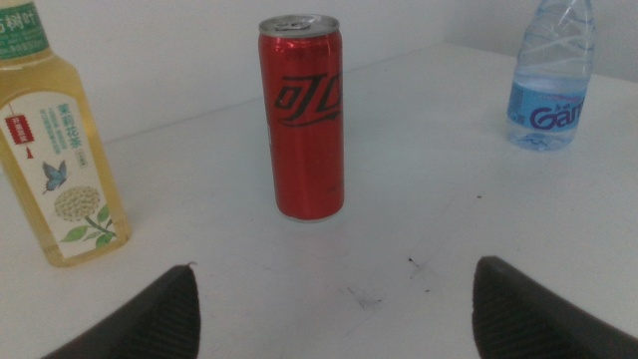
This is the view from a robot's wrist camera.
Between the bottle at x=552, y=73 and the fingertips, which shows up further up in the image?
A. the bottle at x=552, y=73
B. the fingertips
A
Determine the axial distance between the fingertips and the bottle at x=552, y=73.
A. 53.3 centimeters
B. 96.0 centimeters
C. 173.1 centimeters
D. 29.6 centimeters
D
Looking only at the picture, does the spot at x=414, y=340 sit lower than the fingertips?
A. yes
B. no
A
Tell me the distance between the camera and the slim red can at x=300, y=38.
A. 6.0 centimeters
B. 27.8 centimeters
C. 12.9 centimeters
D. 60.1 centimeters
B
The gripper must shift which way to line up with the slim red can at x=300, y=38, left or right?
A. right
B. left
B
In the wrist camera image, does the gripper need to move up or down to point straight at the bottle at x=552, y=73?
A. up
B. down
A
